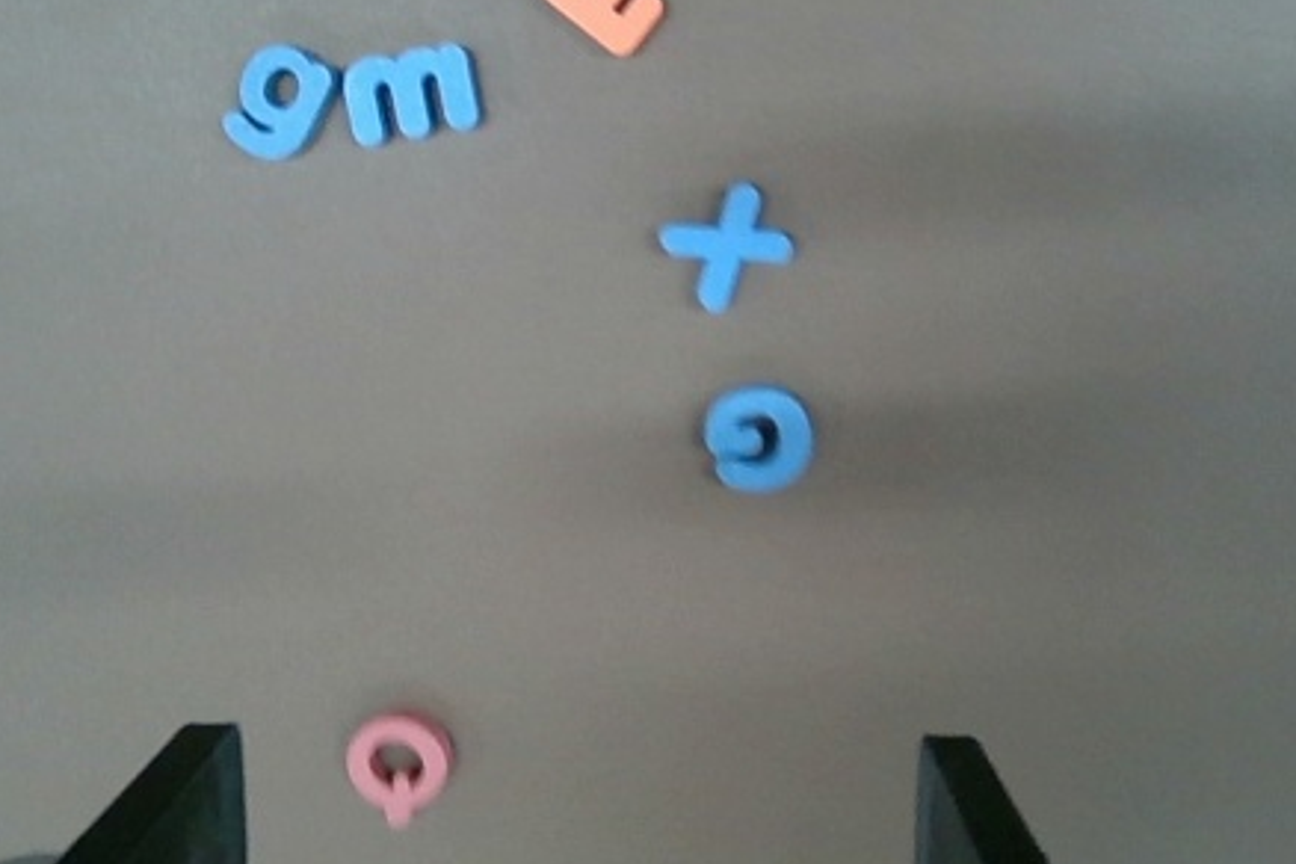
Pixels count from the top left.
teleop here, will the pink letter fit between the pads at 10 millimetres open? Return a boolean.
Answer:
false
